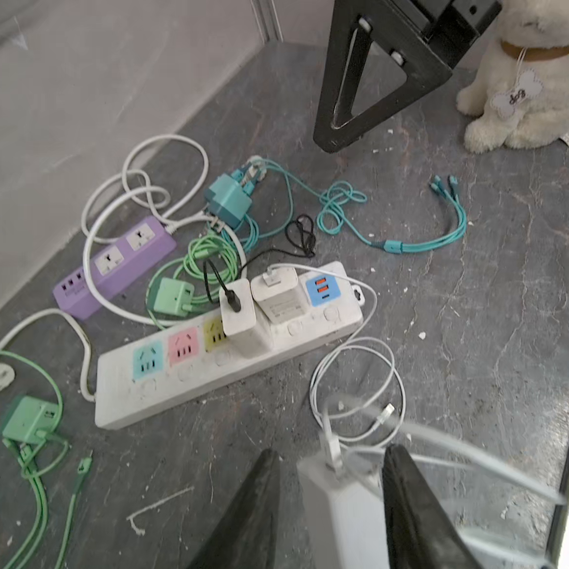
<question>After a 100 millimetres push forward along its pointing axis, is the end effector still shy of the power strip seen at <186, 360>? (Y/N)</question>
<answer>Y.</answer>
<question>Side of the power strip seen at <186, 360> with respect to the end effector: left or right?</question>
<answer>left</answer>
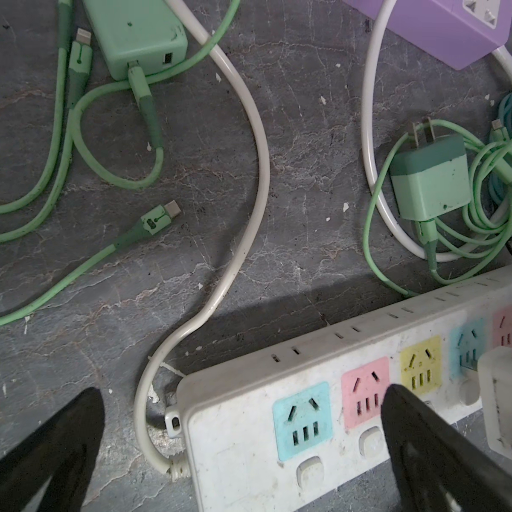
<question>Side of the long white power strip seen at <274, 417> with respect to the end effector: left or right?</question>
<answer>right</answer>
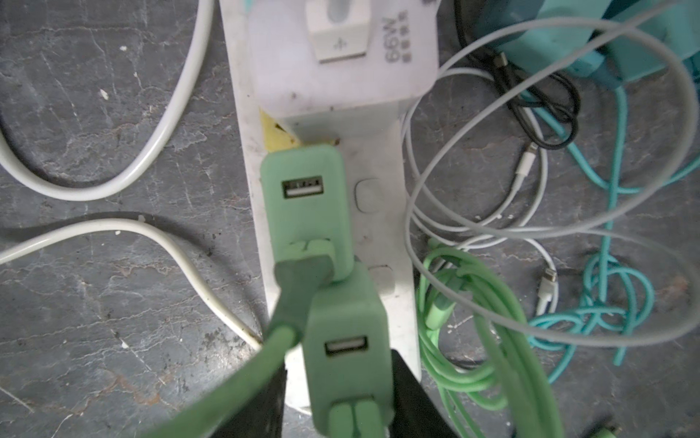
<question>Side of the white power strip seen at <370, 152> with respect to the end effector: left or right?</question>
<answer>right</answer>
